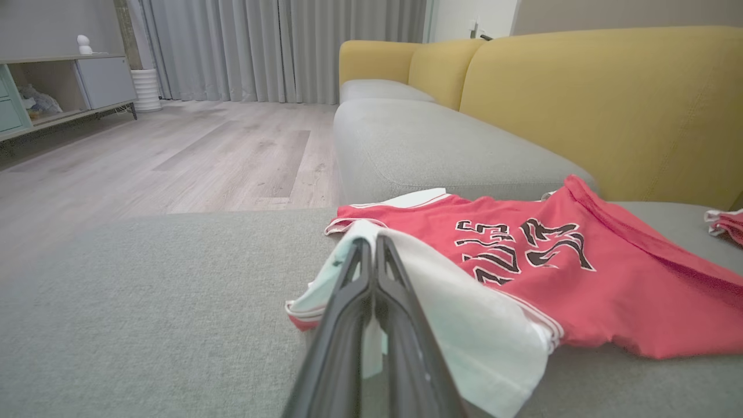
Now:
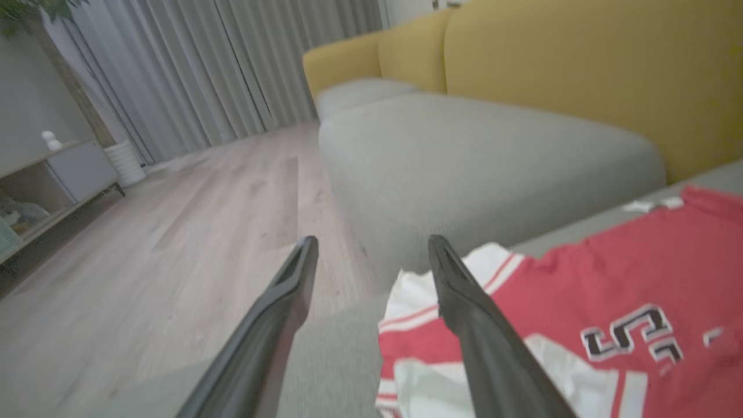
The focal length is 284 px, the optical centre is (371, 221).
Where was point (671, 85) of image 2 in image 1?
[621, 138]
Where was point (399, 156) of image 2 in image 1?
[397, 136]
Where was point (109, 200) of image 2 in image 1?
[120, 118]
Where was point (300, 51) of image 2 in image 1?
[341, 41]
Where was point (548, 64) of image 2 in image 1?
[541, 104]
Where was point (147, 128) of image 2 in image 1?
[175, 64]
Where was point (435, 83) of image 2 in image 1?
[451, 100]
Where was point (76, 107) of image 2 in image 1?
[116, 23]
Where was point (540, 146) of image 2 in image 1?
[507, 156]
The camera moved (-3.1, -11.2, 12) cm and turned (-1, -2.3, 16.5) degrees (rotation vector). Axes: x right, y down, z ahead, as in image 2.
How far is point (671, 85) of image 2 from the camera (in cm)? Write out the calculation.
Same point in image 1: (621, 138)
Lens distortion: too large to triangulate
Depth ≈ 49.8 cm
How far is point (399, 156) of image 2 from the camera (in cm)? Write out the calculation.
Same point in image 1: (397, 136)
Lens distortion: small
Without the rotation = (397, 136) rotated by (1, 2.3, -16.5) degrees = (382, 125)
Shift in y = 125 − 156 = -31 px
Pixels from centre = 125 − 221 = -96 px
Depth = (focal length × move down − pixels from centre × move ahead) / shift = (284 × (-11.2) − (-96) × 12) / (-31) = (-3180.8 − (-1152)) / (-31) = -2028.8 / (-31) = 65.4 cm
